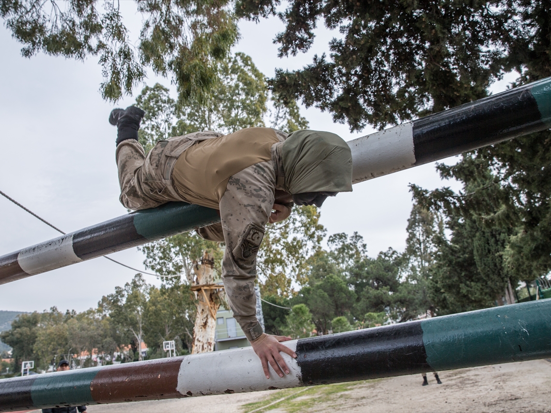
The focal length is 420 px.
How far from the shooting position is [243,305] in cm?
145

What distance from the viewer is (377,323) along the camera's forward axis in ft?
98.5

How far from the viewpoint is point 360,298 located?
3784 centimetres

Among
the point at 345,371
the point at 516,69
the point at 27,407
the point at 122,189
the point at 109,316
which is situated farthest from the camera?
the point at 109,316

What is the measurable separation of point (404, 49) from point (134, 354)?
53949 mm

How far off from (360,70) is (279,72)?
0.96 meters

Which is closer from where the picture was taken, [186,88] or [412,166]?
[412,166]

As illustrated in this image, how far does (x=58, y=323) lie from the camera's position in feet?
172

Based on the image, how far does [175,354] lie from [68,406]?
113ft

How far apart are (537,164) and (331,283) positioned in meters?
32.7

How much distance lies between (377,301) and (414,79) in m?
33.8

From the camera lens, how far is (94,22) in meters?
7.15

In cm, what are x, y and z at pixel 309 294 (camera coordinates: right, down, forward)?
(298, 774, 3662)

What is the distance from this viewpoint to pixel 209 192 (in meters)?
1.47

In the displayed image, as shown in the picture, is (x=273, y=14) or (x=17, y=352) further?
(x=17, y=352)

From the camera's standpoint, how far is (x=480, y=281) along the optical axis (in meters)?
14.8

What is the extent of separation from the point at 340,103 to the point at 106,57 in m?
4.41

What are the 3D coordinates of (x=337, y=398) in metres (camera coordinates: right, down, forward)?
(1.33, 4.09, 8.90)

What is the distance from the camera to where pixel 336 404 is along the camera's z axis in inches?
312

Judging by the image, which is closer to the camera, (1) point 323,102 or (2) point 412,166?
(2) point 412,166

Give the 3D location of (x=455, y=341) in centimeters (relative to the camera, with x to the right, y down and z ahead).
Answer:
(41, 31, 96)

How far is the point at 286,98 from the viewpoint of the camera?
5.12 m

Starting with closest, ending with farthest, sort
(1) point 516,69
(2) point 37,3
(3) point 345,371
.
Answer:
(3) point 345,371 < (1) point 516,69 < (2) point 37,3
